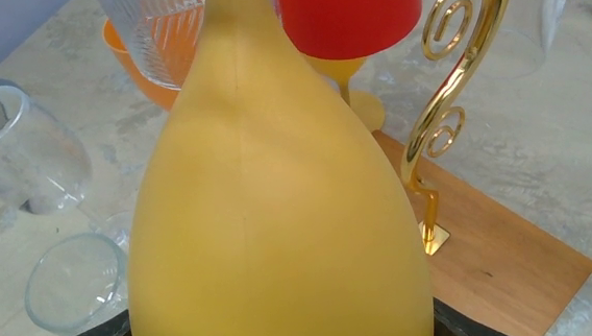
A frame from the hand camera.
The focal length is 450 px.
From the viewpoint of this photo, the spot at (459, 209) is 37.0 cm away.
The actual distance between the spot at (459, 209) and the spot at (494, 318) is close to 9.3 cm.
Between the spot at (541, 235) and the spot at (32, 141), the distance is 37.2 cm.
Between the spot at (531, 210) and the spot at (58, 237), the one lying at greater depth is the spot at (58, 237).
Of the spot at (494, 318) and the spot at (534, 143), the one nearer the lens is the spot at (494, 318).
